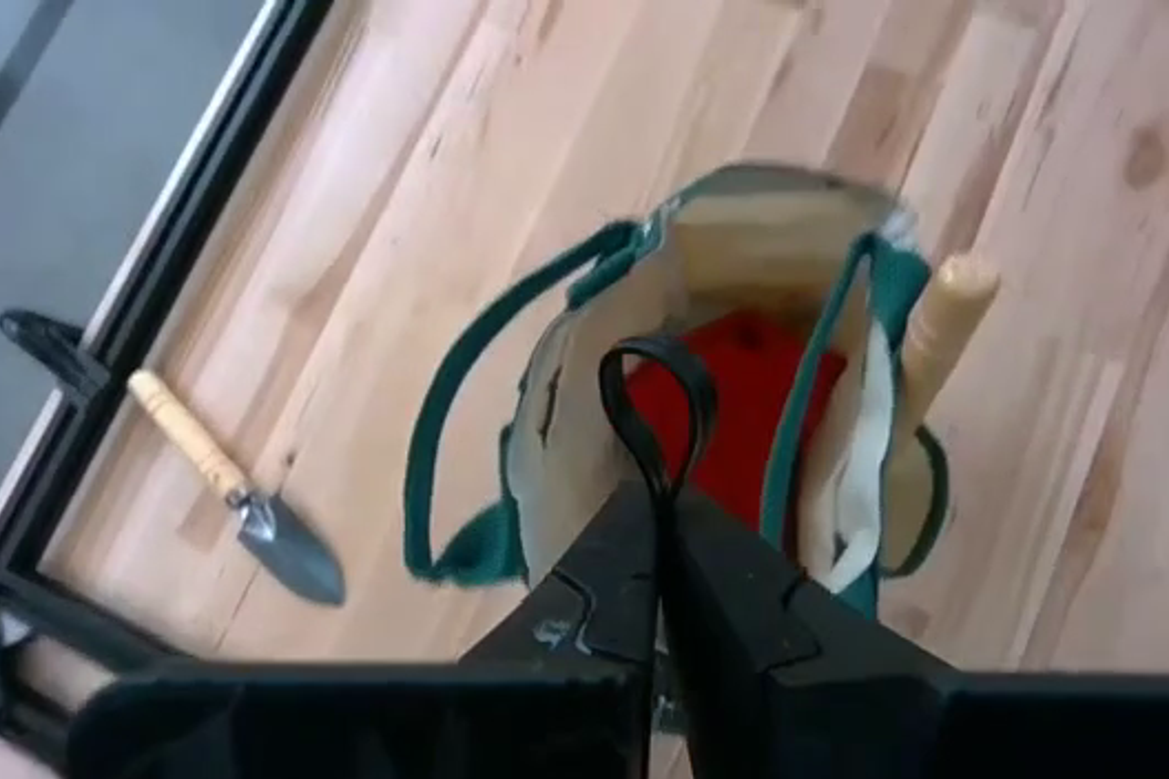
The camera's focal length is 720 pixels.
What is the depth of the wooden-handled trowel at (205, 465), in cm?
41.1
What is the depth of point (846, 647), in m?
0.061
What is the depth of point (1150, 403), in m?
0.353
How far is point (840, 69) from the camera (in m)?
0.403
